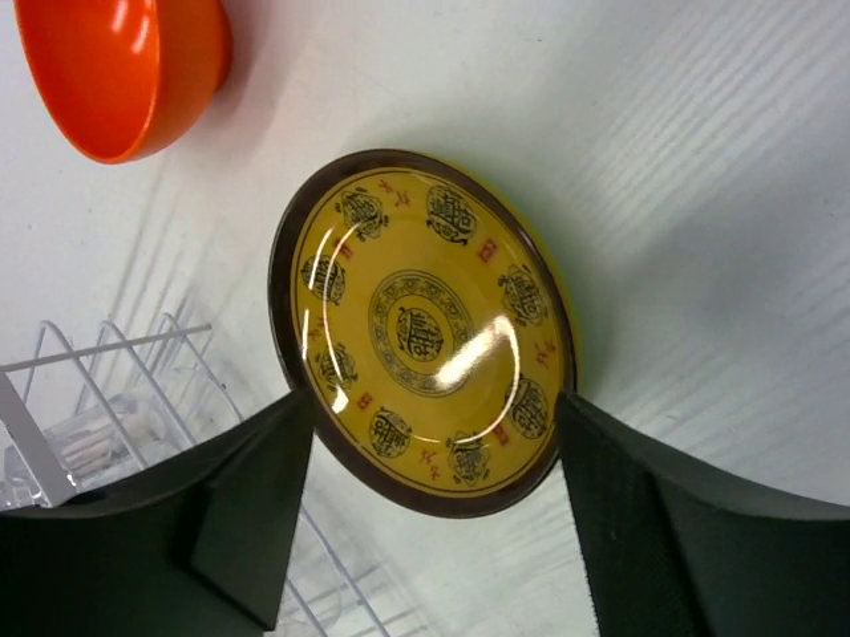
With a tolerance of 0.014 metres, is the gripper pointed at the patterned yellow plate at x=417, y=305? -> no
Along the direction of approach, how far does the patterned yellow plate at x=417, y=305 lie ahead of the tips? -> 0.061 metres
